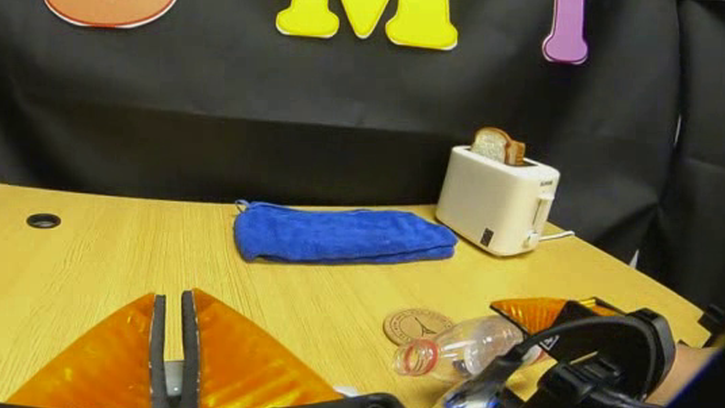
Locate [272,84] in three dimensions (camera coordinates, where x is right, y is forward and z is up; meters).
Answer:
(-0.143, 0.675, 0.223)

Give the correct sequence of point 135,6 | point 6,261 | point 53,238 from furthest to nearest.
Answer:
point 135,6 → point 53,238 → point 6,261

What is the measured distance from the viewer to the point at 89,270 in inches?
16.83

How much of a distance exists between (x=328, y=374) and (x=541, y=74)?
2.456 feet

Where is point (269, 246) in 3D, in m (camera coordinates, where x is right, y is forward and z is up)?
(-0.121, 0.574, -0.066)

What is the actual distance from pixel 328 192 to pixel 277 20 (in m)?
0.352

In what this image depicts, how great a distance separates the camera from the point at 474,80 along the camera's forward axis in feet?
2.555

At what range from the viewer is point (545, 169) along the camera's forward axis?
672 millimetres

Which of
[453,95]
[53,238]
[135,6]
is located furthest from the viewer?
[453,95]

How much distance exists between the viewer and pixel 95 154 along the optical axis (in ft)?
2.051

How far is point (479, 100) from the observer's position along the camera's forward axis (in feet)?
2.620

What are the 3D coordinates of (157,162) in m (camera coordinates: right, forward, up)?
(-0.343, 0.665, 0.075)

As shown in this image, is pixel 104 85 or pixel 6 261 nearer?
pixel 6 261

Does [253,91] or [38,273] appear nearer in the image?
[38,273]

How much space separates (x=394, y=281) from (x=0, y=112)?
72.5 cm

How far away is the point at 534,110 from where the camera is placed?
846 millimetres

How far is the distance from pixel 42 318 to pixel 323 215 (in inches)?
17.75

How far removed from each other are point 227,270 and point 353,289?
6.34 inches

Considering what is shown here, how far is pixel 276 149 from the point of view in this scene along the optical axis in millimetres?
716

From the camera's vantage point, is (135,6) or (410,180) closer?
(135,6)

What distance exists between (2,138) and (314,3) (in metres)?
0.634

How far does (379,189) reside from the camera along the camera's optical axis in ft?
2.669

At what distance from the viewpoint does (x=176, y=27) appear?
599 mm
